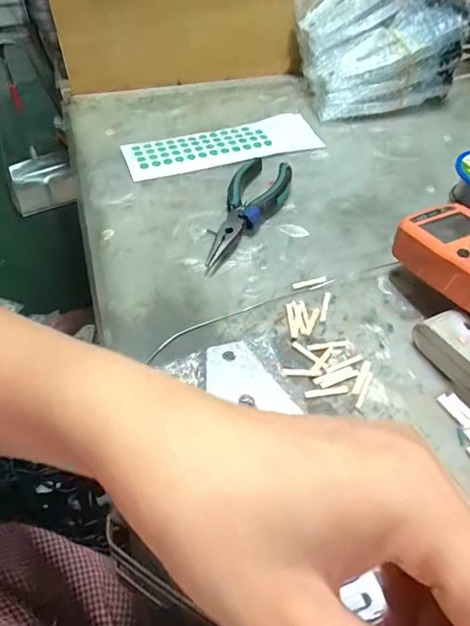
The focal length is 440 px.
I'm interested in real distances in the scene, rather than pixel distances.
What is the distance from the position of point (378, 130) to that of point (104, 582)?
55.6 centimetres

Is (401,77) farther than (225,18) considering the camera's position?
No

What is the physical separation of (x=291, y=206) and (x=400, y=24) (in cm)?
31.1

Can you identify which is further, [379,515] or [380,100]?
[380,100]

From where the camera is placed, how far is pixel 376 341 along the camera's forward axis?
1.087 ft

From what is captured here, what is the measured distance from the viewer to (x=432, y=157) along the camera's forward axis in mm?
507

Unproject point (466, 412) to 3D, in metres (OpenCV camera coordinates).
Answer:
(0.156, 0.067, 0.294)

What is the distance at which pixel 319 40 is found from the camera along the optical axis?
21.22 inches

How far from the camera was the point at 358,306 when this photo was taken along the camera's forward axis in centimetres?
35.3

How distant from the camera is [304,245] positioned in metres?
0.395

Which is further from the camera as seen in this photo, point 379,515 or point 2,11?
point 2,11

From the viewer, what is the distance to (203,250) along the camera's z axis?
38.2 cm

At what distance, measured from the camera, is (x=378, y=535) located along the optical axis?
0.325 feet

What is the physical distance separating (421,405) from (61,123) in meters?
0.517

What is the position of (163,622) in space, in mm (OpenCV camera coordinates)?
(-58, 250, 351)

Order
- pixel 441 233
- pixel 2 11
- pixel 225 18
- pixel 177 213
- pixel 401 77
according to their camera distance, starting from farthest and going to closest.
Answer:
pixel 2 11, pixel 225 18, pixel 401 77, pixel 177 213, pixel 441 233

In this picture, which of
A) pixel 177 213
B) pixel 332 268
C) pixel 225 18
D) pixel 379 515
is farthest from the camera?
pixel 225 18

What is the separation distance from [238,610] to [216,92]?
0.567m

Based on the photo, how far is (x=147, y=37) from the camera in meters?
0.541

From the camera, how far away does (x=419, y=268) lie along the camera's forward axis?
1.109 feet

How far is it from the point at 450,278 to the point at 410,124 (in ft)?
1.044

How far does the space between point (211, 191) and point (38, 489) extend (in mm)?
730

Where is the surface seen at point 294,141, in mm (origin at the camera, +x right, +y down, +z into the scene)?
(68, -195, 496)
